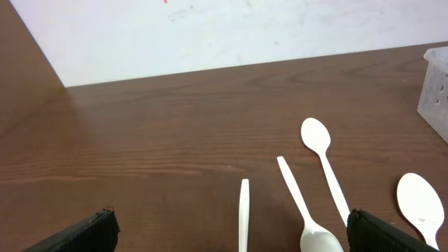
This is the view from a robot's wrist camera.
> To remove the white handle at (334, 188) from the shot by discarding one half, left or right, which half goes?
right
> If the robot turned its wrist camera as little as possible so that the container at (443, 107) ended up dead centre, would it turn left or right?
right
